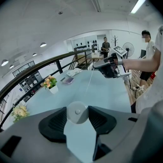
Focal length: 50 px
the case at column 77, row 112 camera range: 8.7 cm
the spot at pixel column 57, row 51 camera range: 367.2 cm
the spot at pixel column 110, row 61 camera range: 21.0 cm
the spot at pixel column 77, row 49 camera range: 433.6 cm
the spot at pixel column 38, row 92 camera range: 39.9 cm
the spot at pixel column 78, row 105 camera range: 9.3 cm
